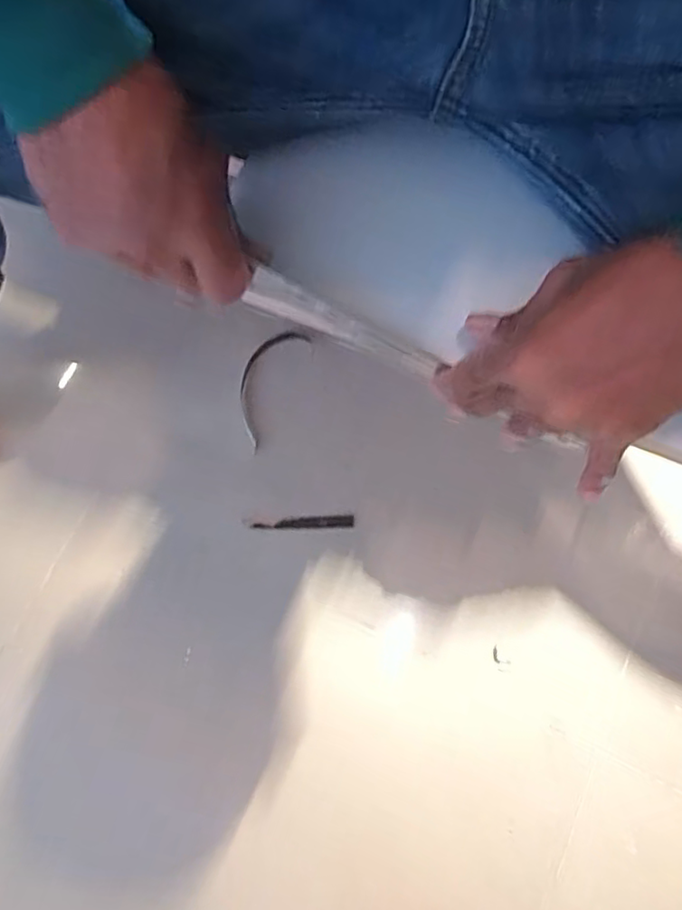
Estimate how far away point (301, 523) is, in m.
0.680
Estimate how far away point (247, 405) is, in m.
0.721
